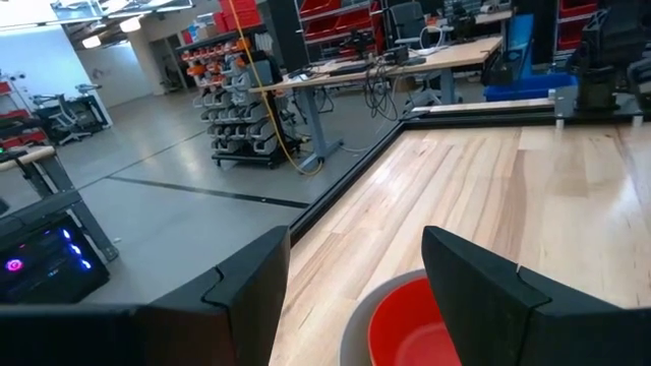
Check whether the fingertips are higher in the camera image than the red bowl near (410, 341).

Yes.

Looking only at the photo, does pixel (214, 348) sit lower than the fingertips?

Yes.

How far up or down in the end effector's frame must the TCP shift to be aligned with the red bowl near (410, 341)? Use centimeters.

Down: 15.5 centimeters.

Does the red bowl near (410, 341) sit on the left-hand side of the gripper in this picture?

No.

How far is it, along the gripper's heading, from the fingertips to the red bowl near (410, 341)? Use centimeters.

Roughly 11.2 centimeters.

